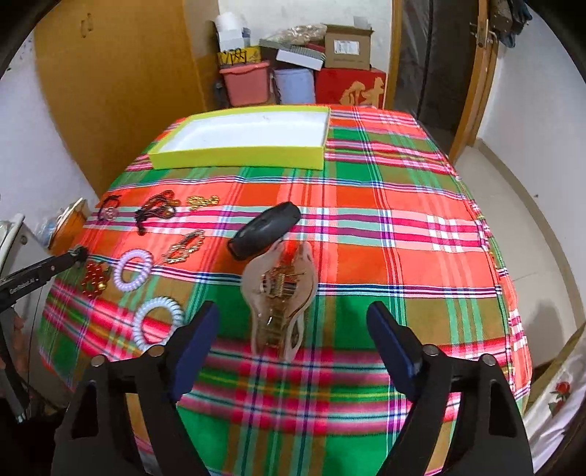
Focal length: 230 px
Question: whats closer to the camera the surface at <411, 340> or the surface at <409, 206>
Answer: the surface at <411, 340>

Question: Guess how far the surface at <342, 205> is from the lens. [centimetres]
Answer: around 23.0 centimeters

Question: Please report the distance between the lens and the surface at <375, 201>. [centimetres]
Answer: around 23.2 centimeters

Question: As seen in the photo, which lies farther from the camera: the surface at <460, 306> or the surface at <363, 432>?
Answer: the surface at <460, 306>

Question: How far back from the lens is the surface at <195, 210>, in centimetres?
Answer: around 24.2 centimeters

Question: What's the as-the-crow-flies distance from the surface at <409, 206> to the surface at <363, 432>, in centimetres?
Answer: around 22.2 centimeters

